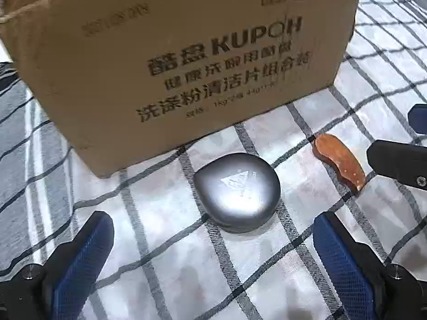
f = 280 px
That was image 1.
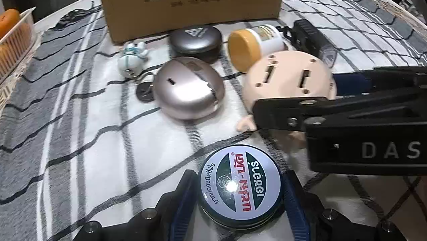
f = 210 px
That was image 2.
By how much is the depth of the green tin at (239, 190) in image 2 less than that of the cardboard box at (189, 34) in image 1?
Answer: 3.8cm
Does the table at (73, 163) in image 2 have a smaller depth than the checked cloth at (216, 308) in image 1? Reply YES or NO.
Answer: YES
